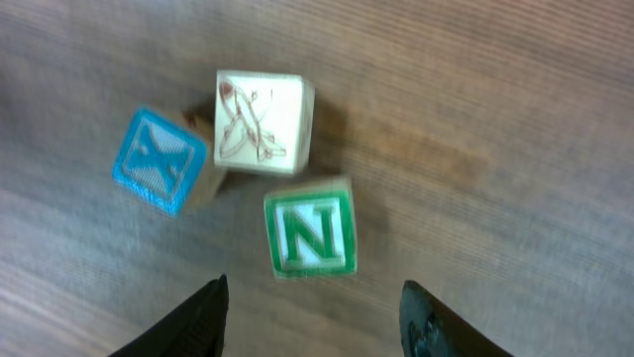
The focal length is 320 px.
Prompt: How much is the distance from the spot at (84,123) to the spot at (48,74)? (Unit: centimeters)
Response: 3 centimeters

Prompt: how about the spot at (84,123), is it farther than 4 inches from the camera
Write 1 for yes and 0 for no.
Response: 1

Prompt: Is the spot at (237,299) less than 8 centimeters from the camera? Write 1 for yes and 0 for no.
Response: 0

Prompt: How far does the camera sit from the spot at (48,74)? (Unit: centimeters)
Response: 15 centimeters

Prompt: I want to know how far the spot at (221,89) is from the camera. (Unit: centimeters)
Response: 11 centimeters

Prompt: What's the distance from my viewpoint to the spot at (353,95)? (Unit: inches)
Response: 5 inches

